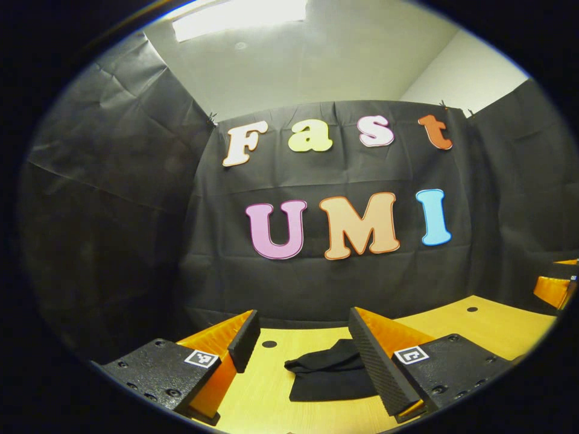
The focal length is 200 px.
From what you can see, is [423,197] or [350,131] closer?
[423,197]

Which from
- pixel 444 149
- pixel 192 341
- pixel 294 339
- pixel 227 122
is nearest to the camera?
pixel 192 341

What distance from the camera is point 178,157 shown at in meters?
0.798

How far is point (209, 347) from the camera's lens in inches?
2.95

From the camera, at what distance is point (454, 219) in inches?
24.80

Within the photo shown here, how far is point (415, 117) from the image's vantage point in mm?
756

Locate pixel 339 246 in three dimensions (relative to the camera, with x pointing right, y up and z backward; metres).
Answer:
(0.205, -0.141, -0.760)

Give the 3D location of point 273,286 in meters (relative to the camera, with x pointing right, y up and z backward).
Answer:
(-0.075, -0.352, -0.797)

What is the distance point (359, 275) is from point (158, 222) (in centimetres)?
89.8

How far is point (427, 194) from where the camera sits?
27.01 inches

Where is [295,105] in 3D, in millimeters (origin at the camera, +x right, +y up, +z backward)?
(22, 769, -977)

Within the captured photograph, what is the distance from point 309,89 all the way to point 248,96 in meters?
0.689

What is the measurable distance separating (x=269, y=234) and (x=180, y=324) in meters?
0.758

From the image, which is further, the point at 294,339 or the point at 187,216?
the point at 187,216

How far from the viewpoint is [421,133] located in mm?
734

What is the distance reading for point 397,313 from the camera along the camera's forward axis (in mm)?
642

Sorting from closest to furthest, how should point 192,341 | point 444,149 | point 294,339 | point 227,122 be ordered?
1. point 192,341
2. point 294,339
3. point 444,149
4. point 227,122

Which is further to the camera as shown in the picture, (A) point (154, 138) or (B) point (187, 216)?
(B) point (187, 216)

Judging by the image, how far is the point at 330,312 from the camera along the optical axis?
723mm

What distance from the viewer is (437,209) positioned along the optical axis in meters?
0.664

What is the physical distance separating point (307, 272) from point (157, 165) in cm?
83.6

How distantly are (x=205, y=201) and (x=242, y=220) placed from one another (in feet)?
0.908

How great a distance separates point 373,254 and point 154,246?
0.923 metres
